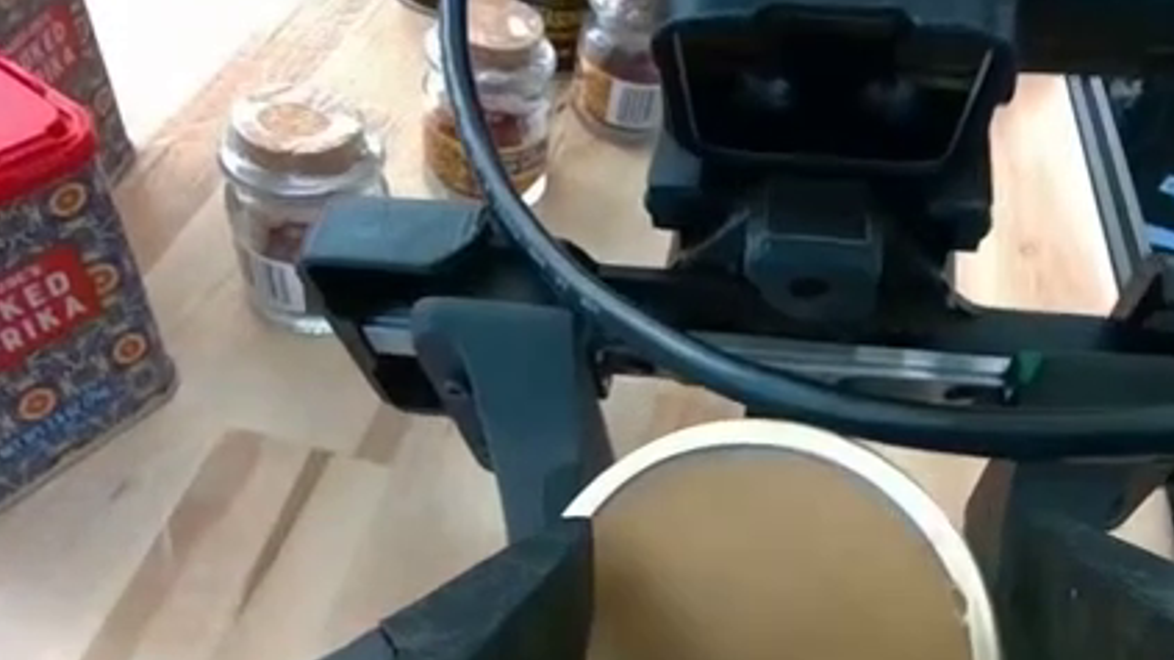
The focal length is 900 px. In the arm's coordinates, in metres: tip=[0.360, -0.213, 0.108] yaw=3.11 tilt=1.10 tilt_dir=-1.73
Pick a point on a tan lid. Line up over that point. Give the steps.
Tan lid: pixel (775, 644)
Spot straight below the gripper: (794, 557)
Offset right in the image ≈ -0.001 m
Offset up in the image ≈ -0.009 m
Image right, in the arm's axes = (cos(yaw), sin(yaw)) = (cos(3.11), sin(3.11)) = (-1.000, 0.032)
Image up, in the arm's axes = (-sin(yaw), cos(yaw)) = (-0.032, -1.000)
Move = offset right * image right + offset up * image up = -0.001 * (-1.000, 0.032) + (-0.009) * (-0.032, -1.000) = (0.001, 0.009) m
Target = tip + move = (0.360, -0.213) + (0.001, 0.009) = (0.361, -0.204) m
Length of the move = sqrt(0.001^2 + 0.009^2) = 0.009 m
Lined up before moving (within 0.02 m)? 0.009 < 0.02, so yes
